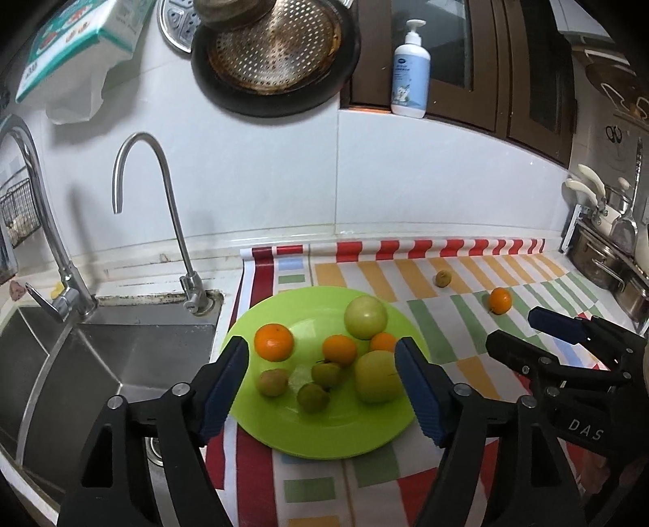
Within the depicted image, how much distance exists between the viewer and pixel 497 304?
0.983 feet

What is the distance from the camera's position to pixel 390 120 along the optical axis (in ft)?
1.028

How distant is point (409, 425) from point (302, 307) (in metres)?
0.189

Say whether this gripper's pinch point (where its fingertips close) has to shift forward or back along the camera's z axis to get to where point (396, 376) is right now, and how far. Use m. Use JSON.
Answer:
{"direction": "forward", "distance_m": 0.063}

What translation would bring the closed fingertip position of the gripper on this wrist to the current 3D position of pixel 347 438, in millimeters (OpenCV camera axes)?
(22, 101, 44)

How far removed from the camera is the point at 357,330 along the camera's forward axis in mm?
262

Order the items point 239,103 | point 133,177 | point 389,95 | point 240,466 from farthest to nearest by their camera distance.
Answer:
point 389,95 > point 133,177 > point 239,103 > point 240,466

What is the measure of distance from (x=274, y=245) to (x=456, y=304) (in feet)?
0.970

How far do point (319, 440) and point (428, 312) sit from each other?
227 mm

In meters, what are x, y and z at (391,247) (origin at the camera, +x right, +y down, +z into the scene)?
(0.117, -0.047, 0.408)

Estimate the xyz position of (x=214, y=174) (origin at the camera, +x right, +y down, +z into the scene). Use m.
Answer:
(-0.161, -0.151, 0.328)

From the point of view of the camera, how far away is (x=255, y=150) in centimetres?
31.8

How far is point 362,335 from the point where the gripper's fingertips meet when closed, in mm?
143

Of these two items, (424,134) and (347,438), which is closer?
(347,438)

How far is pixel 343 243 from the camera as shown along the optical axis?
1.305 feet

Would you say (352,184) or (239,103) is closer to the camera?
(239,103)

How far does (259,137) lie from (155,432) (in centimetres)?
35.5

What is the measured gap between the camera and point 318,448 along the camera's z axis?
16.5 centimetres

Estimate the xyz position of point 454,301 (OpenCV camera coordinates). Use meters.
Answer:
(0.200, 0.039, 0.338)

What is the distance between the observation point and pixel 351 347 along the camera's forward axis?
239 millimetres

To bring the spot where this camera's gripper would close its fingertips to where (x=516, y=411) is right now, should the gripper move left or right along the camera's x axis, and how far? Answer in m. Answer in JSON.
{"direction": "right", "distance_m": 0.070}

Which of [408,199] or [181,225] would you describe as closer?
[181,225]

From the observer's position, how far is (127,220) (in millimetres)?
337

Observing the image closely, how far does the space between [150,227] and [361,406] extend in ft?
1.371

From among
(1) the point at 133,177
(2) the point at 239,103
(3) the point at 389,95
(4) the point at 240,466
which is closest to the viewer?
(4) the point at 240,466

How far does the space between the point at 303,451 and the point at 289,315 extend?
6.71 inches

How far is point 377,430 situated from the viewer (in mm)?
179
